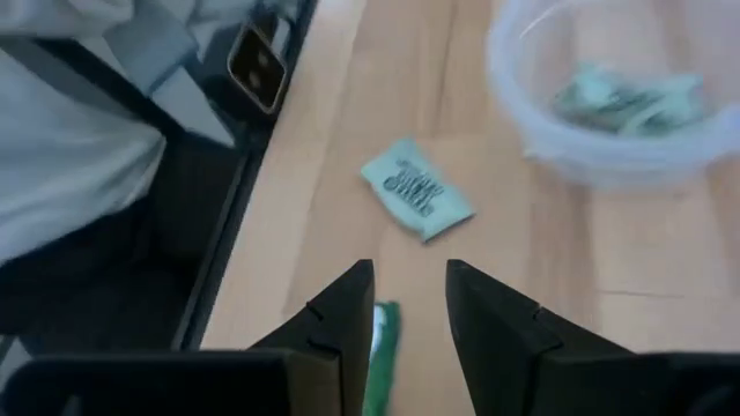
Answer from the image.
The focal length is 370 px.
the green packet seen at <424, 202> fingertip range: 8.2 cm
